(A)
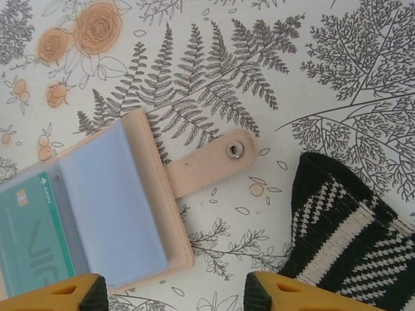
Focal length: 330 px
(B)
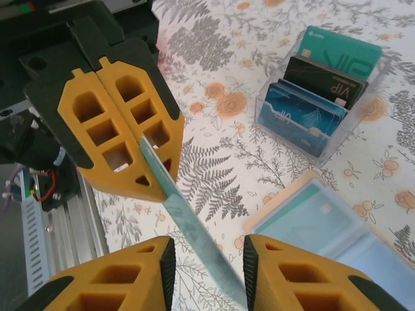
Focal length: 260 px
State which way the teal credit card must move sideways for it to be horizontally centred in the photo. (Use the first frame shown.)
Right
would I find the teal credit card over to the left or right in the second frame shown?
Right
